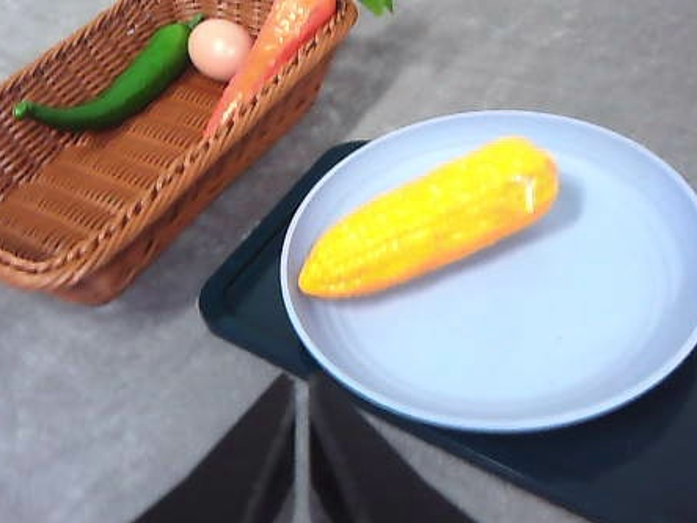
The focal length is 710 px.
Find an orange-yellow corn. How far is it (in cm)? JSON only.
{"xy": [430, 219], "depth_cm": 33.3}
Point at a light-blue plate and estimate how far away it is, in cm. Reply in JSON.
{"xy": [600, 322], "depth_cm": 32.1}
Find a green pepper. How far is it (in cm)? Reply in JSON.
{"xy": [121, 88], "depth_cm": 50.3}
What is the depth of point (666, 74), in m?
0.451
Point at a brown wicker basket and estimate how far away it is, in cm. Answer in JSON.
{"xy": [83, 203], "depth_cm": 45.9}
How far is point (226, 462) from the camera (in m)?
0.088
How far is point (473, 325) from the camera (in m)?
0.334
